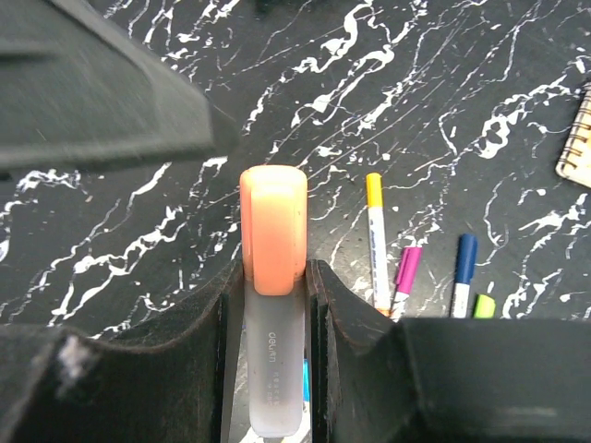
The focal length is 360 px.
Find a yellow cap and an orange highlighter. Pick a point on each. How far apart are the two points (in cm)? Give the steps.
Yellow cap: at (374, 179), depth ≈ 31.8 cm
Orange highlighter: at (273, 191), depth ≈ 12.0 cm
Difference in the image plane ≈ 8.1 cm
Depth difference = 31.8 - 12.0 = 19.8 cm
Distance = √(difference in the image plane² + depth difference²) = √(8.1² + 19.8²) = 21.4 cm
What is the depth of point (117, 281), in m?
0.334
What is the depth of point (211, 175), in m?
0.342
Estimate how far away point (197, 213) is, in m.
0.337
